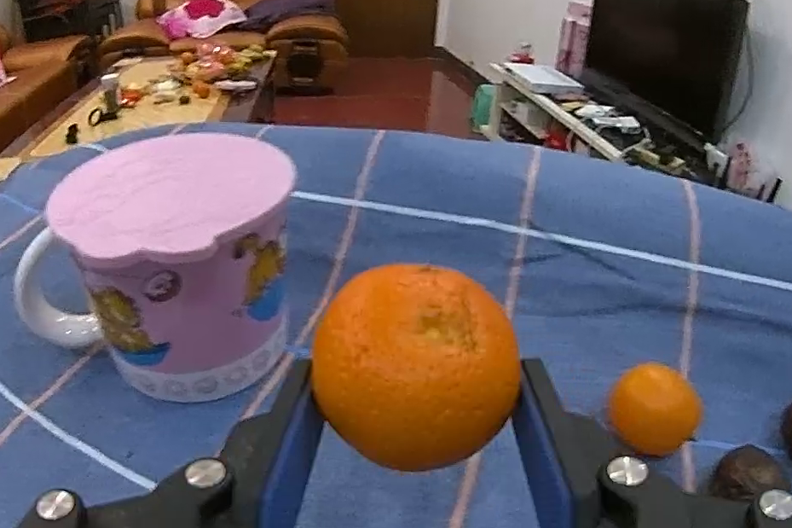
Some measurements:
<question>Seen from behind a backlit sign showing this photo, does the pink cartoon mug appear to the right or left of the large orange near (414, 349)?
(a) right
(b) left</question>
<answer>a</answer>
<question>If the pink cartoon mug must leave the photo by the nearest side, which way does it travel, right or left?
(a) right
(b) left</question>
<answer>b</answer>
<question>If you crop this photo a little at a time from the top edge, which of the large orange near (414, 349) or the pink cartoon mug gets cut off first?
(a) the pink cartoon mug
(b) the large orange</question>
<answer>a</answer>
